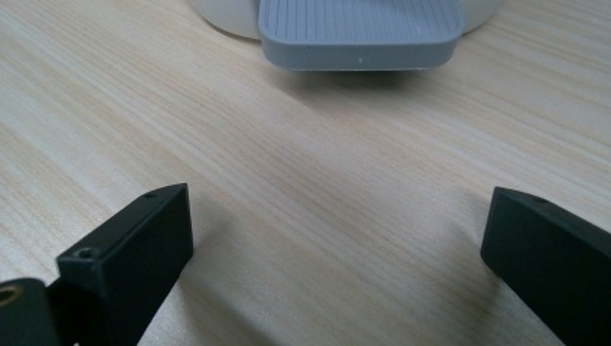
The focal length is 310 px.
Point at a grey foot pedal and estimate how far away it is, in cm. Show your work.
Position in the image: (323, 35)
Opposite edges: (261, 35), (460, 35)
Apparent span = 460 - 261 = 199 px
Actual span ≈ 6.2 cm
Distance = focal length · actual span / apparent span = 310 · 6.2 / 199 = 9.7 cm
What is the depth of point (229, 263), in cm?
9.7
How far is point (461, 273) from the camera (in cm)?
9.5
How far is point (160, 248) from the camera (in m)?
0.07
